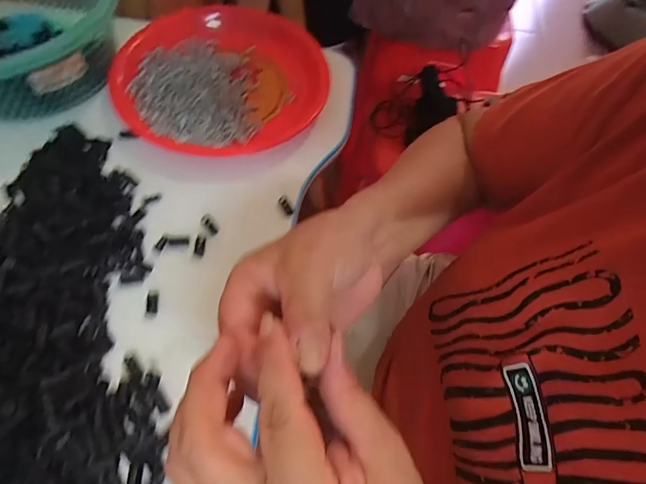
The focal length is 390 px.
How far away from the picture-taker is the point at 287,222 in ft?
1.217

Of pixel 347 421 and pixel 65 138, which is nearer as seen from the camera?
pixel 347 421

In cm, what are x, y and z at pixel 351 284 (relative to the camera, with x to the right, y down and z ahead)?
(1.6, 2.3, 21.5)

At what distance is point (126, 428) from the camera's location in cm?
28.4

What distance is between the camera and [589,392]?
202 millimetres

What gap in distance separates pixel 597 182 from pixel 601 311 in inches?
2.95

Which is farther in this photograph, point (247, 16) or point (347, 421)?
point (247, 16)

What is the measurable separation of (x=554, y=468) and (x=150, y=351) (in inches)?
11.06

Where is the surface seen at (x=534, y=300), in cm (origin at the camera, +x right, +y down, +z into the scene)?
(12.8, 3.5, 23.4)

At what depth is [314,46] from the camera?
0.460 m

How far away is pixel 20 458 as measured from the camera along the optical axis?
0.877 feet

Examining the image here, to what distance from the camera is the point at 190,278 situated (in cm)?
33.9

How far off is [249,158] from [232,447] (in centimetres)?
28.6

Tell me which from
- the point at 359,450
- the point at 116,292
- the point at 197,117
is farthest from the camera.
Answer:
the point at 197,117

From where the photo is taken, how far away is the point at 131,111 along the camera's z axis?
398mm

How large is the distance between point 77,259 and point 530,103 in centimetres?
38.1

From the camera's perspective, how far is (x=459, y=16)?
2.729 ft

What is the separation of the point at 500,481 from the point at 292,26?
497mm

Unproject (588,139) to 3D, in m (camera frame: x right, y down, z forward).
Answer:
(0.162, -0.063, 0.231)

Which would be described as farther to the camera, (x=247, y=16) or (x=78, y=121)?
(x=247, y=16)

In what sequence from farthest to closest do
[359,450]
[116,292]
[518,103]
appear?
[116,292], [518,103], [359,450]

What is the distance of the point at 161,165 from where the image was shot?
38.0cm

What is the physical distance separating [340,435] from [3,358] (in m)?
0.268
